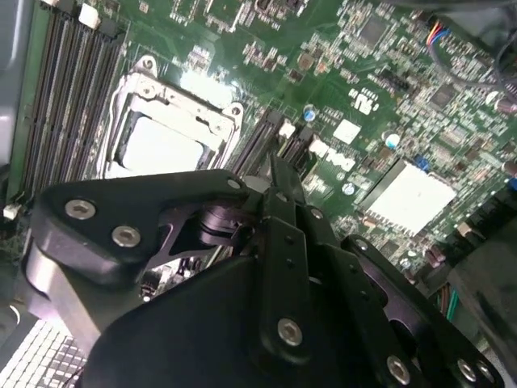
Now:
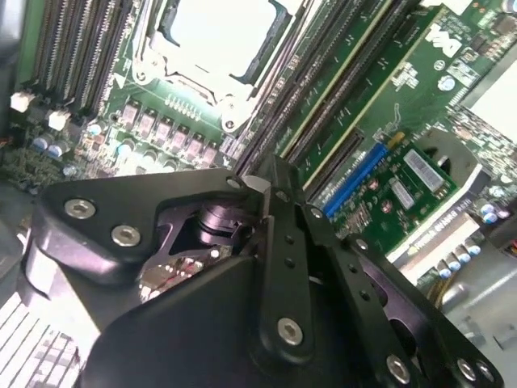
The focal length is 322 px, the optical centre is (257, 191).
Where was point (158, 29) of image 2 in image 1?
[114, 158]
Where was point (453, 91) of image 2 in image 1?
[355, 194]
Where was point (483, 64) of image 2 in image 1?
[375, 175]
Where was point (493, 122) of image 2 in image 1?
[389, 217]
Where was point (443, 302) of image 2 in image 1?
hidden
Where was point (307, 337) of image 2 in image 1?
on the gripper
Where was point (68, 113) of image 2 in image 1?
hidden
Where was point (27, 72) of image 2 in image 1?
[16, 184]
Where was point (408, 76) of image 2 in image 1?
[317, 184]
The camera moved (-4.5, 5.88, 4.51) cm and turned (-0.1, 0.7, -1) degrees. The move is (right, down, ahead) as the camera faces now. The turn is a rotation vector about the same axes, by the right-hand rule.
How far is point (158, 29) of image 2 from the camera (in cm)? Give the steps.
Match in image 1: (114, 158)
Lens distortion: small
Corrected for the turn = (114, 158) rotated by (0.1, -0.7, 1) degrees = (110, 155)
Disparity in y = 155 - 29 = 126 px
Pixels from centre = 155 - 191 = -36 px
Depth = (focal length * move down - pixels from centre * move ahead) / disparity = (322 * 5.88 - (-36) * 4.51) / 126 = (1893.36 - (-162.36)) / 126 = 2055.72 / 126 = 16.3 cm
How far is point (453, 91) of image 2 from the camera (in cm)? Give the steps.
Match in image 1: (355, 194)
Lens distortion: small
Corrected for the turn = (355, 194) rotated by (0.1, -0.7, 1) degrees = (351, 195)
Disparity in y = 195 - 91 = 104 px
Pixels from centre = 195 - 191 = 4 px
Depth = (focal length * move down - pixels from centre * move ahead) / disparity = (322 * 5.88 - 4 * 4.51) / 104 = (1893.36 - 18.04) / 104 = 1875.32 / 104 = 18.0 cm
